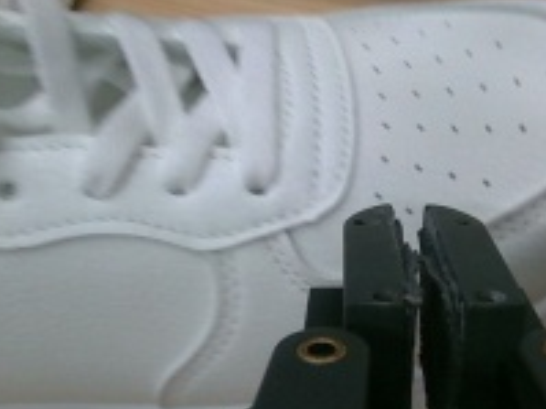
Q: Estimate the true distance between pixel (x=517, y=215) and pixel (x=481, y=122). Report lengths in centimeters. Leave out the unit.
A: 2.5
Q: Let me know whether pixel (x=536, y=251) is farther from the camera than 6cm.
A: Yes.
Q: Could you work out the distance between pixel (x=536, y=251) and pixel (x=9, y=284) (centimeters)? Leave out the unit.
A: 11.3
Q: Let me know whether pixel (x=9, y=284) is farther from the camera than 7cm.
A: Yes.
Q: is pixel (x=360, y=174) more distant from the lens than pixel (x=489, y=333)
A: Yes.
